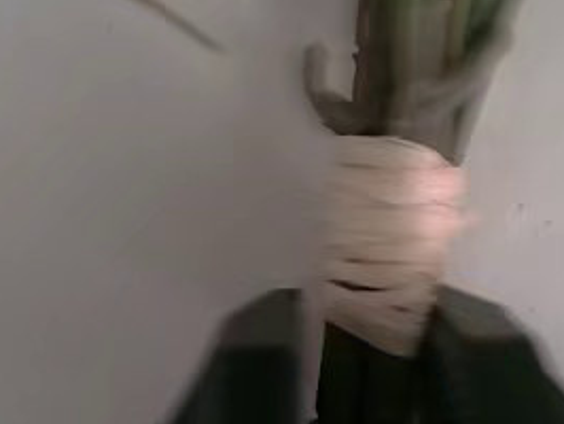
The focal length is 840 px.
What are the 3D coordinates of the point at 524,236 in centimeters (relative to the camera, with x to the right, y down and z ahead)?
(3.2, 0.3, 11.2)

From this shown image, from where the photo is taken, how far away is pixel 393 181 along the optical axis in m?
0.085

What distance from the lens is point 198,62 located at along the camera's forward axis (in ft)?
0.381

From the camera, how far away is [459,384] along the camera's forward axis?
2.92 inches

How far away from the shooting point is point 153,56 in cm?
11.7

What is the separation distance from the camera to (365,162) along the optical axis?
0.283ft

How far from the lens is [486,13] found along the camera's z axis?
3.44 inches

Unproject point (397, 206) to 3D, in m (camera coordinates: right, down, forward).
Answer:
(0.012, -0.001, 0.086)

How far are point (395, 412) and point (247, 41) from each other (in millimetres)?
55

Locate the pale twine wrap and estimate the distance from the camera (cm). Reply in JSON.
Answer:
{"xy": [382, 234], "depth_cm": 8.6}

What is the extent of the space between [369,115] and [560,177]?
0.121 ft

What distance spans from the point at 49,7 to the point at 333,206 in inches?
2.23

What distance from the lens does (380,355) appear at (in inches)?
3.47

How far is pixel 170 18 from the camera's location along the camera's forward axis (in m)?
0.117
